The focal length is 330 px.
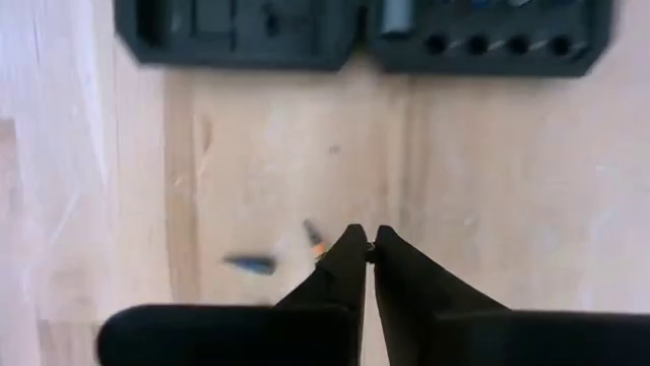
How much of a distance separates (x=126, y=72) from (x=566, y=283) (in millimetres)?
216

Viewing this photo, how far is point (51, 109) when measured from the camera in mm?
148

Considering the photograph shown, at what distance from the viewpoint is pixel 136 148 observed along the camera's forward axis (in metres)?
0.148

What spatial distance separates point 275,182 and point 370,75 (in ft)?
0.201

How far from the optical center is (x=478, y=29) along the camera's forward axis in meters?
0.121

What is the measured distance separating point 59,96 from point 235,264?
0.110 meters

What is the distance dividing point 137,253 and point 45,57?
0.318ft

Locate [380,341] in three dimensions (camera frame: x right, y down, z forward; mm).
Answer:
(24, 72, 152)

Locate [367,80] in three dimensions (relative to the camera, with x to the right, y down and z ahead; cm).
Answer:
(1.7, -4.5, 13.9)

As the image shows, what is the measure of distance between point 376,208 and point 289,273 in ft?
0.162

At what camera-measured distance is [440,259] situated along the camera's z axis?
14.6cm

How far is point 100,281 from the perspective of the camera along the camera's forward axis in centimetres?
15.7

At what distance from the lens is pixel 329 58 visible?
128mm

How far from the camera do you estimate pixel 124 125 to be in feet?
0.483

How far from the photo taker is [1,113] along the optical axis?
150 mm

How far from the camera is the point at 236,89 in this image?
0.142 metres

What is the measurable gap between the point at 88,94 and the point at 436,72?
151 millimetres

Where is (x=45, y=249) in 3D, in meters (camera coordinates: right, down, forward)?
(-0.136, 0.030, 0.157)
